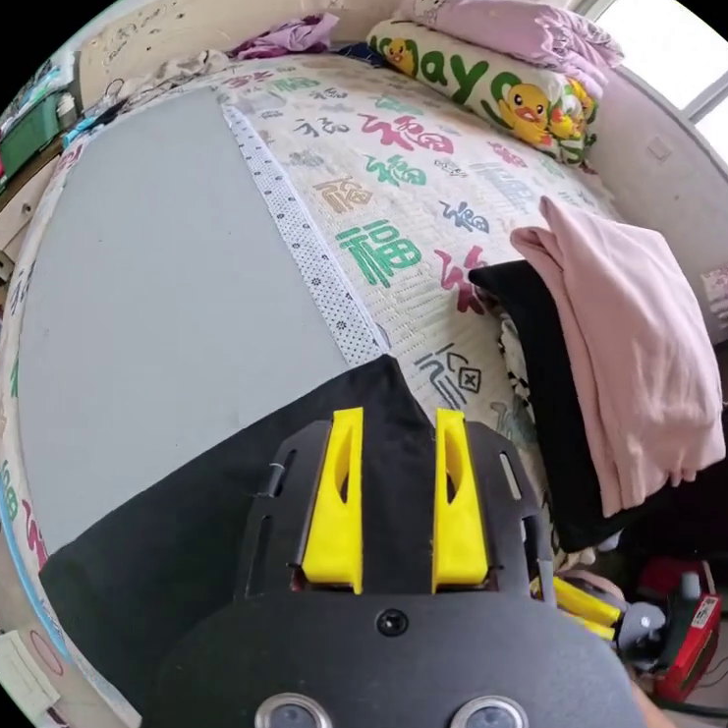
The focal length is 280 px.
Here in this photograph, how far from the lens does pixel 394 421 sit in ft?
0.832

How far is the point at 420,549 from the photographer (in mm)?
213

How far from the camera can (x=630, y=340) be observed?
0.210 metres

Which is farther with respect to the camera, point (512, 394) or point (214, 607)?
point (512, 394)

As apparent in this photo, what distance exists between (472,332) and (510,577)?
0.332 meters

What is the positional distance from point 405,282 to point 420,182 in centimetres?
25.2

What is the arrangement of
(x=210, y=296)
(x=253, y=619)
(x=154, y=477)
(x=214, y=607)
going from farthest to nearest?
(x=210, y=296) > (x=154, y=477) > (x=214, y=607) > (x=253, y=619)

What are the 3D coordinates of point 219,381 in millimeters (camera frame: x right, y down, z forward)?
(-147, 14, 262)

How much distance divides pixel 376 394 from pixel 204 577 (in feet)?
0.784

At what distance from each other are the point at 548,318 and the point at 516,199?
39.5 cm

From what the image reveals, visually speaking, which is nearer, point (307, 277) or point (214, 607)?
point (214, 607)

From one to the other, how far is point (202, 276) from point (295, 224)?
13.9 centimetres

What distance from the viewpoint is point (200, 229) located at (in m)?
0.331

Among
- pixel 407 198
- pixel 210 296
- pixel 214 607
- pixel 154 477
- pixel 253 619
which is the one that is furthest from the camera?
pixel 407 198

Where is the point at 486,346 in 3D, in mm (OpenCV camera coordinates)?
(162, -27, 344)

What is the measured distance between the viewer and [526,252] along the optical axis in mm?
329

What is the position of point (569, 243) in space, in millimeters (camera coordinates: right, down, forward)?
(234, -154, 255)

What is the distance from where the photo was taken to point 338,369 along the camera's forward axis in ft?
0.934

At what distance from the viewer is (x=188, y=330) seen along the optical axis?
27.7 cm

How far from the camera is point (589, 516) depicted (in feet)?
0.746

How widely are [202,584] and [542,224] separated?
79.0 centimetres

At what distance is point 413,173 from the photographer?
1.496 feet
